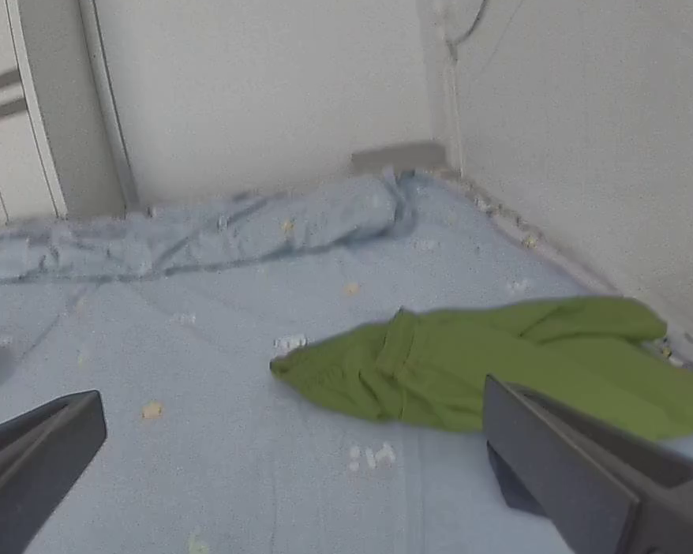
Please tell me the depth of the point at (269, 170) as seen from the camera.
Roughly 1903 mm.
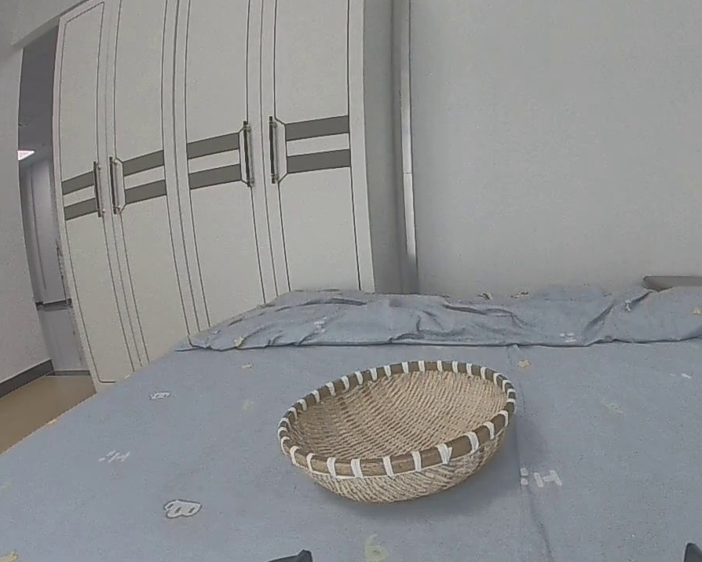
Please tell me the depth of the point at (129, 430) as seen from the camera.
Roughly 672 mm.
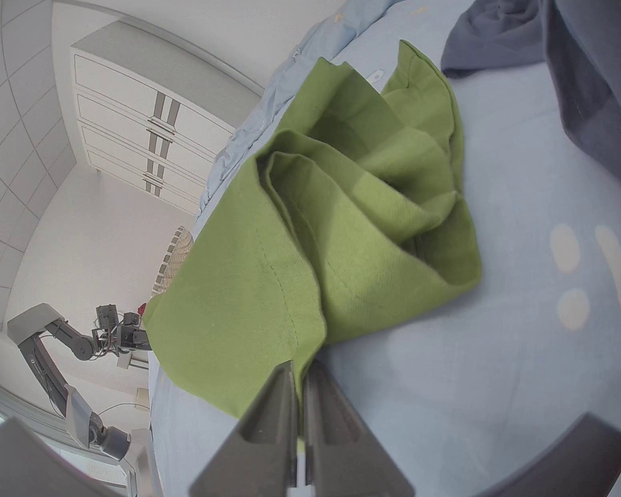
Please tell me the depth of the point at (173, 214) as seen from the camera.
Roughly 2437 mm.
